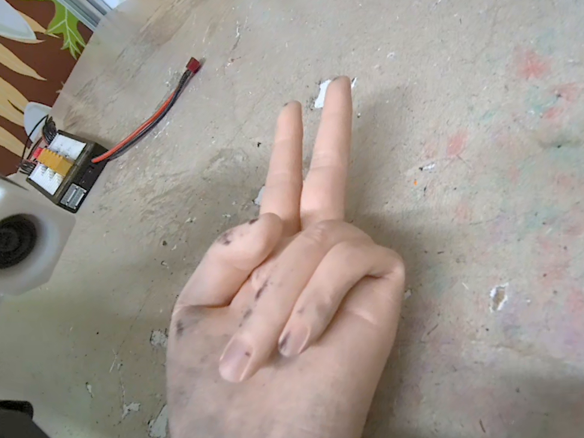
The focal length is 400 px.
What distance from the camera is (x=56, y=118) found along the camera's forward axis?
654mm

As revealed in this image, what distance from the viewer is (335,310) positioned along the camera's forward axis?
5.13 inches

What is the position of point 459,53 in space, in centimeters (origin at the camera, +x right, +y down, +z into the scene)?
(8.9, -8.1, 20.7)

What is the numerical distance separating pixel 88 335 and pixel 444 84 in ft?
0.961

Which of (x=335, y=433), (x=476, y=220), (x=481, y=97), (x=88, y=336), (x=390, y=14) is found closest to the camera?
(x=335, y=433)

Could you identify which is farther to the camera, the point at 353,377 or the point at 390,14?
the point at 390,14

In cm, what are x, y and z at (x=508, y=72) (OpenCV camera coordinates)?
(10.3, -6.5, 18.1)

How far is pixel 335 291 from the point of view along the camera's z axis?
0.130 metres

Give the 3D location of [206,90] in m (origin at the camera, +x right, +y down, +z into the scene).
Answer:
(-0.070, -0.103, 0.383)

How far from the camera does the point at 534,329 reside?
0.125 m

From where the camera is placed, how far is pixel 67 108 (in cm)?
64.1

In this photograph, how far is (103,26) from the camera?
0.733 meters

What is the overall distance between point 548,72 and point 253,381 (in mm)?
172

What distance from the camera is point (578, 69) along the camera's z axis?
0.518 feet

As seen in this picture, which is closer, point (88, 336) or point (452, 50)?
point (452, 50)

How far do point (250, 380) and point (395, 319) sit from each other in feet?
0.172

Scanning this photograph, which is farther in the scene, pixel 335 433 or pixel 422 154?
pixel 422 154

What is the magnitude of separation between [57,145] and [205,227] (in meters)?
0.318

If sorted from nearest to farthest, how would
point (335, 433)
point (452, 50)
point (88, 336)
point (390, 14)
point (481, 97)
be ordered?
point (335, 433) < point (481, 97) < point (452, 50) < point (390, 14) < point (88, 336)

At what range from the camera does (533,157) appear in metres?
0.154

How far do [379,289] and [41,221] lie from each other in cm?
11.8

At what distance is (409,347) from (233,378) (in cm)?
6.9

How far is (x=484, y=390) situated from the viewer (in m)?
0.127
